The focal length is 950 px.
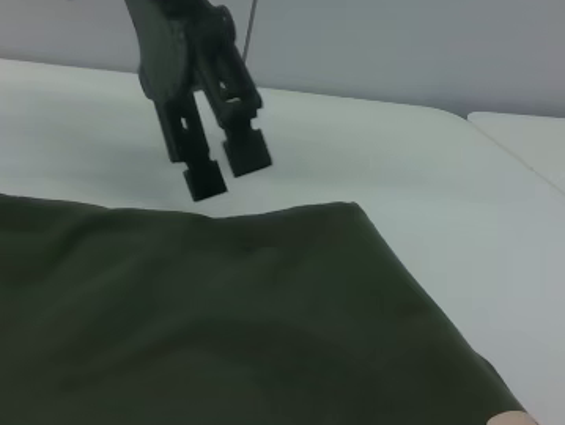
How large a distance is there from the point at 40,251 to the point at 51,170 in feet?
0.419

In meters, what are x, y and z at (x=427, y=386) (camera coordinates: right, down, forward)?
(0.063, 0.075, 0.421)

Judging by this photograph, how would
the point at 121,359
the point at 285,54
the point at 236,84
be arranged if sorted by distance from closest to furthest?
the point at 121,359 < the point at 236,84 < the point at 285,54

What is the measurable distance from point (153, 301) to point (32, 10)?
1.372 ft

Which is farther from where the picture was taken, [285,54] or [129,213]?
[285,54]

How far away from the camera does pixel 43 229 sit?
49.1cm

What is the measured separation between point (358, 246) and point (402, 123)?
292mm

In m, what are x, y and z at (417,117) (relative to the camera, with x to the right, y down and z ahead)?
(0.120, -0.085, 0.846)

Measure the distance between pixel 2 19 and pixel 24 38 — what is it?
2.3cm

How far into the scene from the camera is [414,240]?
1.946ft

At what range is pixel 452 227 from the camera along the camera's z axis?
2.045 ft

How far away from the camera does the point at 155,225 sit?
1.691 feet

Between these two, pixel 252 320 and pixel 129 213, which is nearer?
pixel 252 320

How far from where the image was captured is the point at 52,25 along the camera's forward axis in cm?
77.7

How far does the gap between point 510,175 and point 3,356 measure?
1.541 feet

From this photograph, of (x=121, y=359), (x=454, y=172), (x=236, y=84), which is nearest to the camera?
(x=121, y=359)

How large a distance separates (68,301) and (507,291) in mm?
257

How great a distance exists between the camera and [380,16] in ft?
2.784

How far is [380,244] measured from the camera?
0.553 meters

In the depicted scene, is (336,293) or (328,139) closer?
(336,293)

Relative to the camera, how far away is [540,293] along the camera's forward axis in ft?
1.826

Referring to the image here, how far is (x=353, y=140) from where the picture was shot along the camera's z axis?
2.464 ft

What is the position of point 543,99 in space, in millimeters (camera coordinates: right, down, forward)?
(254, -110, 936)
